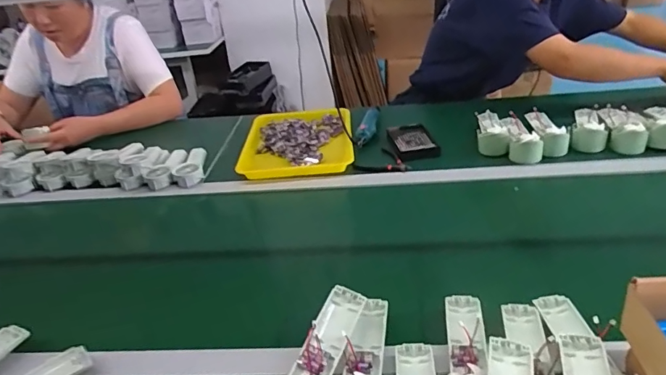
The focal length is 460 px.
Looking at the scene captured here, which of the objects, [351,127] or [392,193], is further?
[351,127]

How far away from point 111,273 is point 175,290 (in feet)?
0.383

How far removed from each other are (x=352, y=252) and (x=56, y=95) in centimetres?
112.5

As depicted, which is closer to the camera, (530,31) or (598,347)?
(598,347)

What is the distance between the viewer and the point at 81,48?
129.6cm

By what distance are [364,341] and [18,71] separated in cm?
135.5

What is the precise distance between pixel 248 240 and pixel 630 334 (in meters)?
0.690

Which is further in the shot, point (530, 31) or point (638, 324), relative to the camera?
point (530, 31)

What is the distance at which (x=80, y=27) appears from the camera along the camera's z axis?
1.250m

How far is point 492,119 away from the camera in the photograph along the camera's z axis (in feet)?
3.434

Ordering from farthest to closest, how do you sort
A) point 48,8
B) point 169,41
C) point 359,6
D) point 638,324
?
point 359,6 → point 169,41 → point 48,8 → point 638,324

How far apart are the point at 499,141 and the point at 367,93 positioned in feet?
4.648

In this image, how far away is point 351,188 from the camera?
0.923 metres

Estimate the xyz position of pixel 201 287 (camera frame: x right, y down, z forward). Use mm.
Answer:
(-213, 162, 750)

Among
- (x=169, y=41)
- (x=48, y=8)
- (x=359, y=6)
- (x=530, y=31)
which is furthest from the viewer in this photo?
(x=359, y=6)

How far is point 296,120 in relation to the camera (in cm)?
116.2

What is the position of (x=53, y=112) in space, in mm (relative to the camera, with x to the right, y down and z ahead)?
(-872, -233, 1445)

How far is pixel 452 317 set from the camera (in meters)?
0.579

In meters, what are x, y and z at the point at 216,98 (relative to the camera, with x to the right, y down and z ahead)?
(-0.517, -0.395, 2.050)

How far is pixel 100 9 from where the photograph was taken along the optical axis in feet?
4.025

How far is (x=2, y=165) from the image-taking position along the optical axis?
101.6cm

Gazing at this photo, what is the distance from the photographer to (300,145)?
40.91 inches

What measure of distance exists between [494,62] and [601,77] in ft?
0.774
